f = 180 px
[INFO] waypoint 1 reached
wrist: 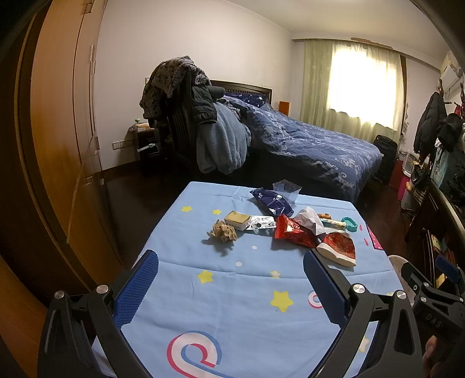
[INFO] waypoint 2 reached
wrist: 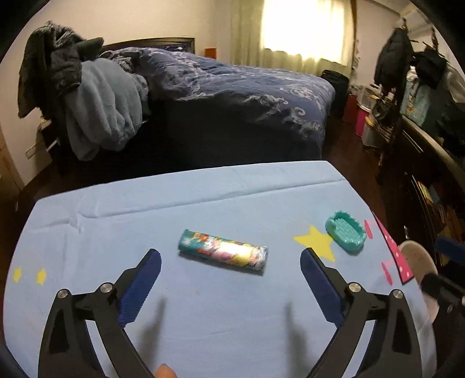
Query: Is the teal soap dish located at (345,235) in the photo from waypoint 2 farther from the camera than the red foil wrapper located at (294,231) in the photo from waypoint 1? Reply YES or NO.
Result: NO
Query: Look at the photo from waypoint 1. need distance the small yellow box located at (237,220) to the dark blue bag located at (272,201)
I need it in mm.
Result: ~129 mm
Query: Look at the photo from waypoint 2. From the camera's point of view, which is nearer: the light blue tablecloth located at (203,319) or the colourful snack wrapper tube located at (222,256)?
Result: the light blue tablecloth
